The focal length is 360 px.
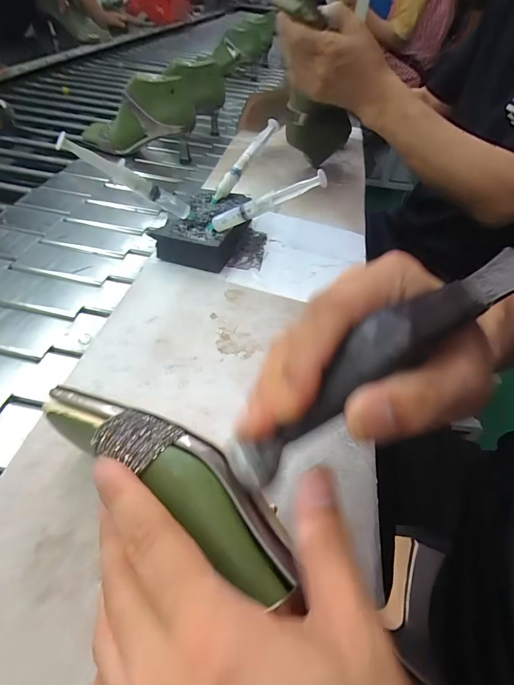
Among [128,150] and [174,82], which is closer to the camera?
[174,82]

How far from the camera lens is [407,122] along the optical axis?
459mm

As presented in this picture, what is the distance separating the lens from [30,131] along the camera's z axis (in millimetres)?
790

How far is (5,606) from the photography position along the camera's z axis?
0.622 ft

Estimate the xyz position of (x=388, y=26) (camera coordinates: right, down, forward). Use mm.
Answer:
(630, -1510, 1706)

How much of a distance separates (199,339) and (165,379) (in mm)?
52

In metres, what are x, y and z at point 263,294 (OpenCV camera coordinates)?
(0.007, -0.051, 0.381)

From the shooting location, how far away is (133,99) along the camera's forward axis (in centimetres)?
66.8

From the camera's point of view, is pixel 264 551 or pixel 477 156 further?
pixel 477 156

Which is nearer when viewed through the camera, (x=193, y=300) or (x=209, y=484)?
(x=209, y=484)

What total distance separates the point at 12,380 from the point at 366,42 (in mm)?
556

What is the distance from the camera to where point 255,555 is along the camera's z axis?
0.156m

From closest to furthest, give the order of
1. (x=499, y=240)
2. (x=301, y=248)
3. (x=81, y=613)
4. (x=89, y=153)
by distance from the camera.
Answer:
(x=81, y=613) < (x=89, y=153) < (x=301, y=248) < (x=499, y=240)

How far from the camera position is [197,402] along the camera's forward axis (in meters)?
0.284

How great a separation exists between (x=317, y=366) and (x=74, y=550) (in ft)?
0.612

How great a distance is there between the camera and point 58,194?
603 millimetres

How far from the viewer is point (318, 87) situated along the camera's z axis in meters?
0.463

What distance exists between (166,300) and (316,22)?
36.8cm

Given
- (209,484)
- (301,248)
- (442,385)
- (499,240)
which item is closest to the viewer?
(442,385)

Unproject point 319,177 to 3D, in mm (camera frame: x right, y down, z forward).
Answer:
(56, -147, 318)

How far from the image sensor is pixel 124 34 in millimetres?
1611

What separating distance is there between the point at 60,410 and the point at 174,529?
3.63 inches

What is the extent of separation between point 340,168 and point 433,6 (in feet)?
5.485
